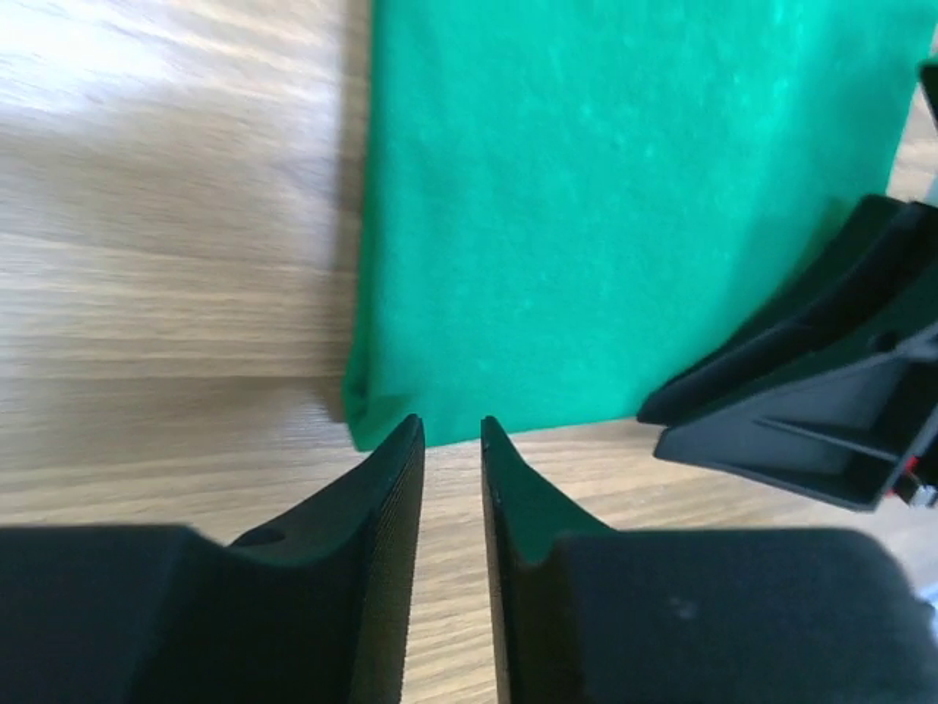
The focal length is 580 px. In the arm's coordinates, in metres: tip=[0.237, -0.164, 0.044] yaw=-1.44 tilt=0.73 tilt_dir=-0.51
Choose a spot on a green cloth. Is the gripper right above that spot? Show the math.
Green cloth: at (604, 175)
Spot straight below the gripper: (406, 384)
Error right in the picture ≈ 0.076 m
Error up in the picture ≈ 0.061 m
Picture right, in the arm's axes = (cos(yaw), sin(yaw)) = (cos(-1.44), sin(-1.44)) = (0.130, -0.991)
Picture up, in the arm's axes = (-sin(yaw), cos(yaw)) = (0.991, 0.130)
Move = error right * picture right + error up * picture up = 0.076 * (0.130, -0.991) + 0.061 * (0.991, 0.130) = (0.070, -0.067) m
New position = tip + move = (0.237, -0.164) + (0.070, -0.067) = (0.307, -0.231) m
Length of the move = sqrt(0.070^2 + (-0.067)^2) = 0.097 m
Lined up (within 0.02 m)? 0.097 >= 0.02, so no
